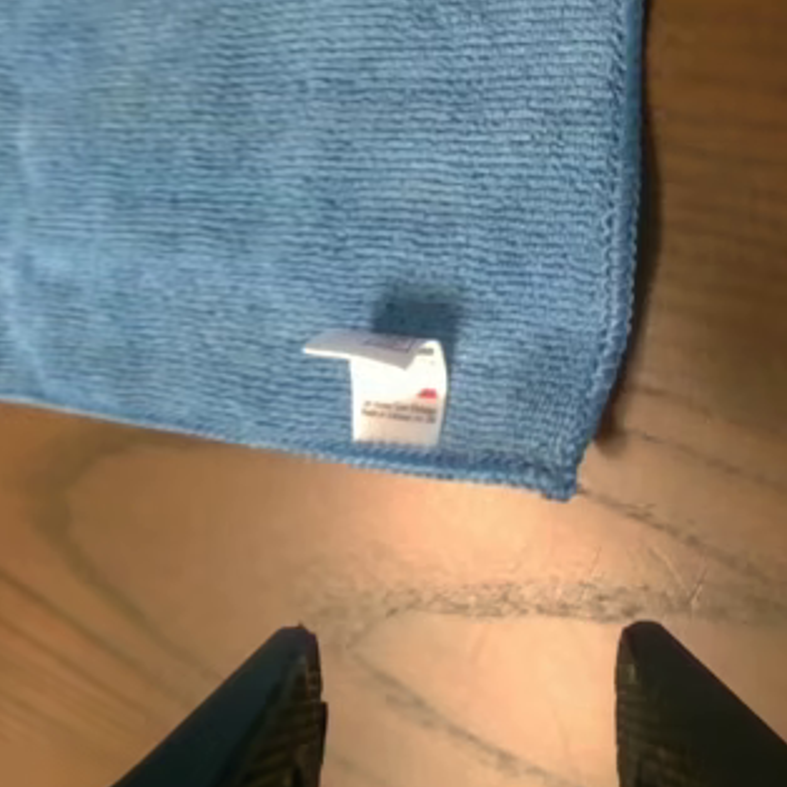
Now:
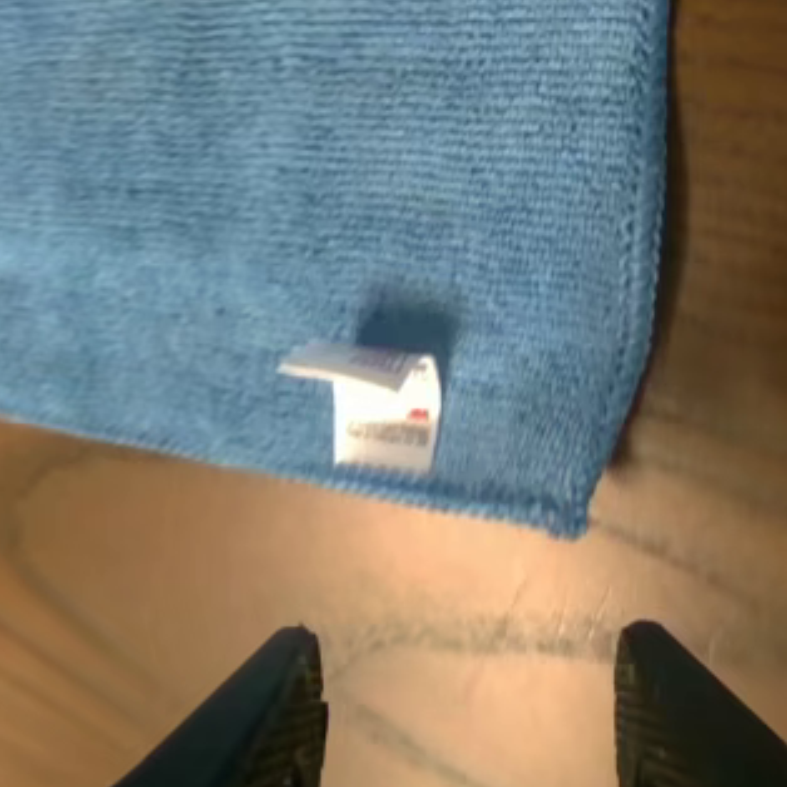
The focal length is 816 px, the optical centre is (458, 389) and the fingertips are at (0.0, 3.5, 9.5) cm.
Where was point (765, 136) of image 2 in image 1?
[727, 140]
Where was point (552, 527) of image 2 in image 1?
[545, 489]
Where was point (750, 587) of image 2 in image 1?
[727, 547]
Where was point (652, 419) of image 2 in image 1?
[635, 394]
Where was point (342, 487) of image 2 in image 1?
[359, 462]
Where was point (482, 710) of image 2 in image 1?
[488, 671]
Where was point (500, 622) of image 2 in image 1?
[502, 587]
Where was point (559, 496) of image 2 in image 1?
[550, 461]
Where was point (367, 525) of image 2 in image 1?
[381, 496]
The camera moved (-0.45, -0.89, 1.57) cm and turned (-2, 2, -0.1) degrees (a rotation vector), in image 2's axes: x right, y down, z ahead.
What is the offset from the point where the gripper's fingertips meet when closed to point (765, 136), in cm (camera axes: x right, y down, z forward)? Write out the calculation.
In image 1: (727, 140)
Lens distortion: small
Without the rotation = (727, 140) rotated by (2, -2, 0.1) degrees = (699, 112)
Shift in x = 699 - 765 = -66 px
Pixels from centre = 699 - 458 = 241 px
Depth = (focal length * move right - pixels from centre * move ahead) / shift = (816 * (-0.45) - 241 * 1.57) / (-66) = (-367.2 - 378.37) / (-66) = -745.57 / (-66) = 11.3 cm
Right of the camera = (x - centre x) * depth / focal length = (765 - 458) * 11.3 / 816 = 4.3 cm
Down from the camera = (y - centre y) * depth / focal length = (136 - 389) * 11.3 / 816 = -3.5 cm
From the fingertips = (right, down, depth) - fingertips = (4.3, -3.5, 11.3) - (0.0, 3.5, 9.5) = (4.3, -7.0, 1.8) cm
Is that point where the fingertips would close? no
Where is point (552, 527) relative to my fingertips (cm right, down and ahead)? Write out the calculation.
In image 1: (545, 489)
Lens distortion: small
Without the rotation = (545, 489) rotated by (2, -2, 0.1) degrees = (516, 460)
Shift in y = 460 - 527 = -67 px
Pixels from centre = 460 - 389 = 71 px
Depth = (focal length * move down - pixels from centre * move ahead) / shift = (816 * (-0.89) - 71 * 1.57) / (-67) = (-726.24 - 111.47) / (-67) = -837.71 / (-67) = 12.5 cm
Right of the camera = (x - centre x) * depth / focal length = (552 - 458) * 12.5 / 816 = 1.4 cm
Down from the camera = (y - centre y) * depth / focal length = (527 - 389) * 12.5 / 816 = 2.1 cm
From the fingertips = (right, down, depth) - fingertips = (1.4, 2.1, 12.5) - (0.0, 3.5, 9.5) = (1.4, -1.4, 3.0) cm
Is that point where the fingertips would close? no
